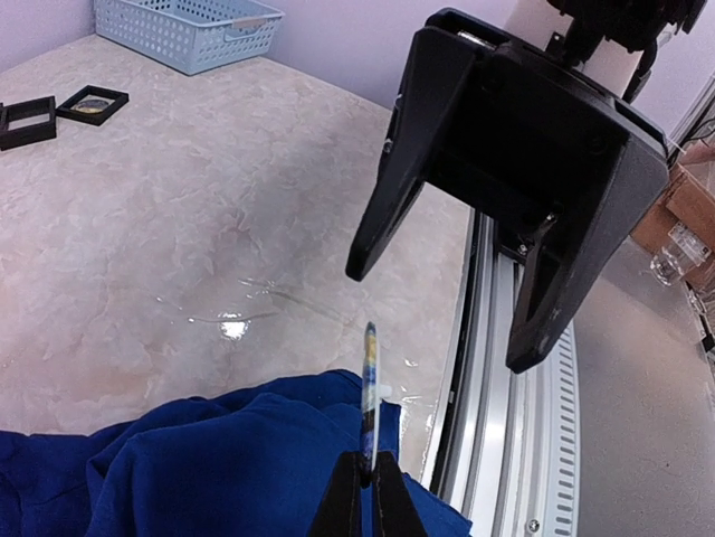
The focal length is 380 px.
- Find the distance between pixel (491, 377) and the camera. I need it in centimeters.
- approximately 31.3 centimeters
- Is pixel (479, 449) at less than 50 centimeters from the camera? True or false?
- true
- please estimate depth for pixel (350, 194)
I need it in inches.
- approximately 16.3 inches
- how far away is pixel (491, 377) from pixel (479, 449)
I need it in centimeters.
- approximately 6.9 centimeters
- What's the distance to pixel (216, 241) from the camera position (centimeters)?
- approximately 31.3 centimeters
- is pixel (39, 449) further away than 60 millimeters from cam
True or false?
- true
